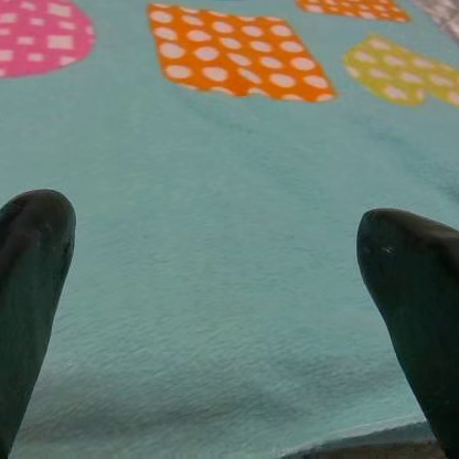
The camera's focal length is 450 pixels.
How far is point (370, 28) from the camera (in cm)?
45.8
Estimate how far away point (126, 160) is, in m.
0.252
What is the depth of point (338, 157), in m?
0.292
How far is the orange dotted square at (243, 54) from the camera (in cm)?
38.1
